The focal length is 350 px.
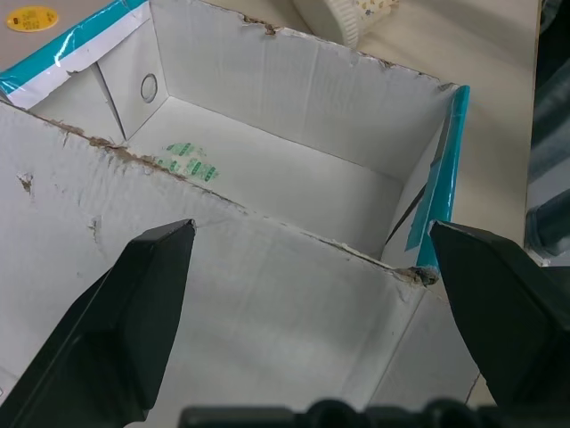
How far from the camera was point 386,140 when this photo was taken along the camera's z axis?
24.6 centimetres

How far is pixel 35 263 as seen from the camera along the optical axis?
0.15 meters

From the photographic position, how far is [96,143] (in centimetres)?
13.7

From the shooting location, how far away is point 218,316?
0.13 metres

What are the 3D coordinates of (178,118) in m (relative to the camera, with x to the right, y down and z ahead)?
(-0.084, -0.076, 0.277)

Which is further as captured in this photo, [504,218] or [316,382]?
[504,218]

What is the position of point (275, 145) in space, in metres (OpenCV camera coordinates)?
(-0.007, -0.053, 0.273)

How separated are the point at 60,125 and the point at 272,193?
0.14 m

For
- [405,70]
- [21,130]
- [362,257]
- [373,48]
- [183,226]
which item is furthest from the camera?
[373,48]

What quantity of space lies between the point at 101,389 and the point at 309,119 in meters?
0.23

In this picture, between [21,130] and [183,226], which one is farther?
[21,130]

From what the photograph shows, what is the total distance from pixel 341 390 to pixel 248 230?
0.07 meters

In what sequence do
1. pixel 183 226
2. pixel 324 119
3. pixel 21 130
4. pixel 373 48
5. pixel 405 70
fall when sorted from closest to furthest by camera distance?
pixel 183 226 < pixel 21 130 < pixel 405 70 < pixel 324 119 < pixel 373 48

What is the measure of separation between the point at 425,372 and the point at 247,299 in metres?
0.07

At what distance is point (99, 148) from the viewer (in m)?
0.14

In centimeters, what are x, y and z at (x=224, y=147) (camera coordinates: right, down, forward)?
(-4.5, -5.0, 26.6)

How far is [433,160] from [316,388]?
13.0cm

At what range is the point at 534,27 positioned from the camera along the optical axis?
0.41m

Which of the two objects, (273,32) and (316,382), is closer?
(316,382)

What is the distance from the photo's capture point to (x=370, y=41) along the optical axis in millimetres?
361

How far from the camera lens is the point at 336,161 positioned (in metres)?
0.27

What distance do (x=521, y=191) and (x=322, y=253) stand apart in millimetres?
234

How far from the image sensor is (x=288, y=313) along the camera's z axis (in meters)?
0.13
